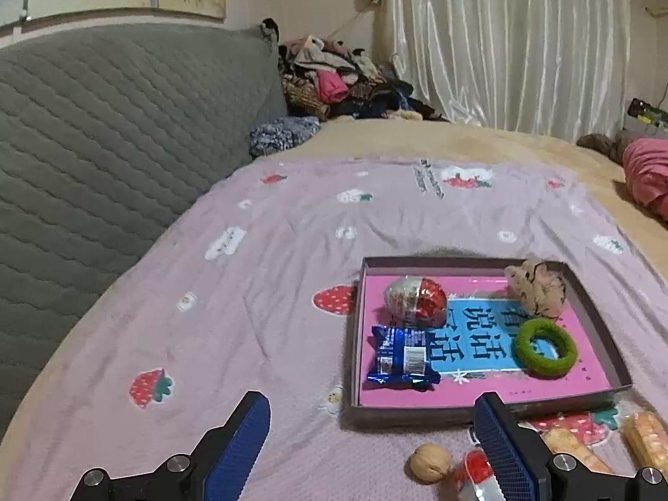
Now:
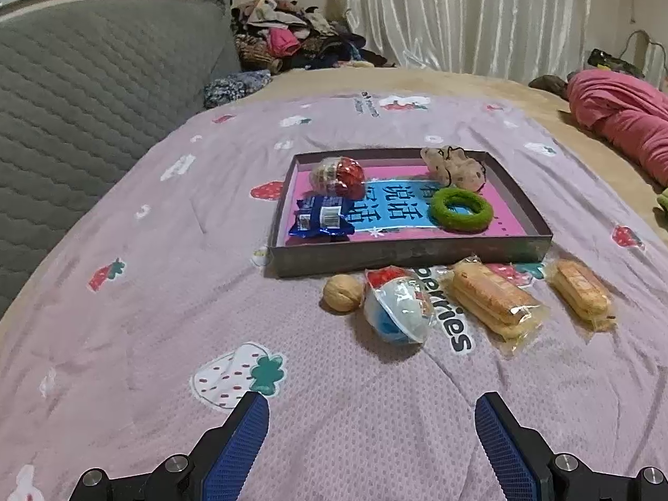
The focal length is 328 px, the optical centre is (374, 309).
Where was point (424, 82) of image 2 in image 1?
[479, 143]
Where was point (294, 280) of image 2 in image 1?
[374, 434]
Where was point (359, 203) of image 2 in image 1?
[439, 332]
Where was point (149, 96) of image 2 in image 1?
[192, 141]
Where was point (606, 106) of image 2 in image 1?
[665, 183]
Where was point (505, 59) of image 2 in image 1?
[549, 111]
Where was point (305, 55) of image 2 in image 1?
[353, 102]
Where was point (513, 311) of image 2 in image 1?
hidden
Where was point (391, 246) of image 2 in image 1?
hidden
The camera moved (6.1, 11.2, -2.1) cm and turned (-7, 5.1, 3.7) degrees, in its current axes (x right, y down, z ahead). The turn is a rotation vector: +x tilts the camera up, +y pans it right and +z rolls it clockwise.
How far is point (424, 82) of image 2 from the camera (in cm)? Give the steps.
Match in image 1: (479, 143)
Lens distortion: too large to triangulate
Depth ≈ 103.5 cm
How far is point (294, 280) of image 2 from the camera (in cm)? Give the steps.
Match in image 1: (374, 434)
Lens distortion: too large to triangulate
Depth ≈ 31.8 cm
